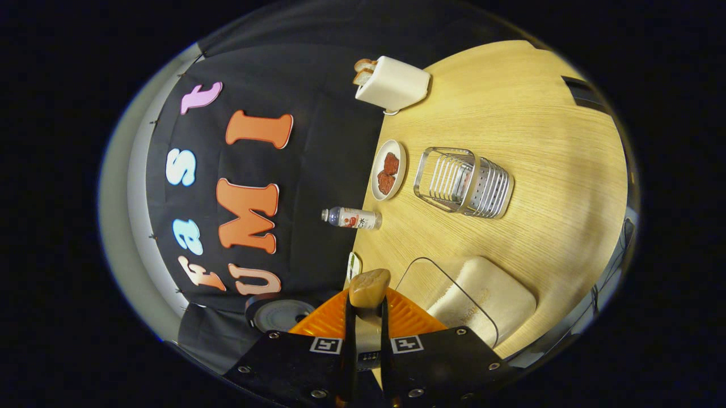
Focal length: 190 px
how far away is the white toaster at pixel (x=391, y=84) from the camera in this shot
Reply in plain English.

In camera coordinates, the white toaster at pixel (x=391, y=84) has a depth of 33.2 centimetres.

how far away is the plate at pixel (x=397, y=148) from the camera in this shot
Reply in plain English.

In camera coordinates, the plate at pixel (x=397, y=148) has a depth of 49.4 centimetres.

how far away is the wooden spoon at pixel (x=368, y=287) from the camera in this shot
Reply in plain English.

In camera coordinates, the wooden spoon at pixel (x=368, y=287) has a depth of 10.8 centimetres.

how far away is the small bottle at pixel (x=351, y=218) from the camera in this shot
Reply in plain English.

In camera coordinates, the small bottle at pixel (x=351, y=218) has a depth of 52.7 centimetres.

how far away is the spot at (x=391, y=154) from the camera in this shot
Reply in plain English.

In camera coordinates, the spot at (x=391, y=154) has a depth of 53.4 centimetres.

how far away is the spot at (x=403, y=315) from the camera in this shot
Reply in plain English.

In camera coordinates, the spot at (x=403, y=315) has a depth of 9.1 centimetres.

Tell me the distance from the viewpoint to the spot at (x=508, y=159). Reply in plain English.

Seen from the camera, the spot at (x=508, y=159) lies at a depth of 18.4 centimetres.

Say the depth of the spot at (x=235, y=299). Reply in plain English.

The range from the camera to the spot at (x=235, y=299) is 75.0 centimetres.

